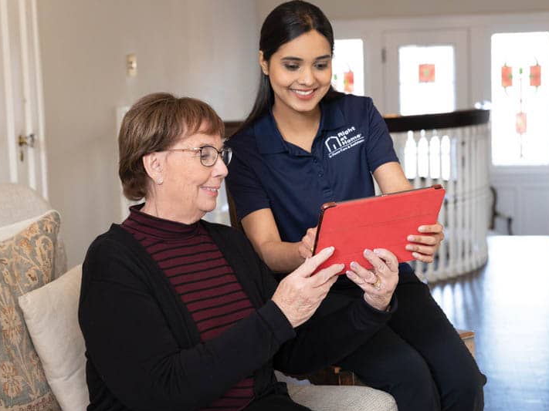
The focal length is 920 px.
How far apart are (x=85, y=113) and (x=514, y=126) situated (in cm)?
537

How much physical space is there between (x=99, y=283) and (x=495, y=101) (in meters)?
7.73

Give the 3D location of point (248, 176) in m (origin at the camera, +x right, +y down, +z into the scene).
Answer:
(-0.06, -0.07, 2.22)

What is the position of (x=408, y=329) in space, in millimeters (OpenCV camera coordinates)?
(308, 285, 2123)

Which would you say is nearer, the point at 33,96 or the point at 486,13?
the point at 33,96

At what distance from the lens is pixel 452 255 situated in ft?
19.0

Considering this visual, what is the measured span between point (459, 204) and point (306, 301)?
424cm

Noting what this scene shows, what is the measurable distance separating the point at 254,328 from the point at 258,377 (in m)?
0.20

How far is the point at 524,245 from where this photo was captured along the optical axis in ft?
22.3

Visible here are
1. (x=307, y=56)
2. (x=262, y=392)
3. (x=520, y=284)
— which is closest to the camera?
(x=262, y=392)

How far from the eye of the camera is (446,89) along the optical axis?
29.2 ft

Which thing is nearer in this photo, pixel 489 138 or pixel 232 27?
pixel 489 138

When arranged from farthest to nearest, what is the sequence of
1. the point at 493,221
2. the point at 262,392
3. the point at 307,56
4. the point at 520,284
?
the point at 493,221, the point at 520,284, the point at 307,56, the point at 262,392

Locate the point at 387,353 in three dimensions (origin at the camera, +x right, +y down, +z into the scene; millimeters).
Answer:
(246, 324, 2021)

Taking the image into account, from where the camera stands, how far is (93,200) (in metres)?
4.82

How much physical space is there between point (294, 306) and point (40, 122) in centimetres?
274

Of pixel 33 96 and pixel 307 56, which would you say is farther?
pixel 33 96

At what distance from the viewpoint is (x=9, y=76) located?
12.6 feet

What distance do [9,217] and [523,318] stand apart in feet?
10.4

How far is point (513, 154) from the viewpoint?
29.2 feet

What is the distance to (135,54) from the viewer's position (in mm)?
5300

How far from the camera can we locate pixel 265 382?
1.79m

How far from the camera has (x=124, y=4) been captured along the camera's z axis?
515 cm
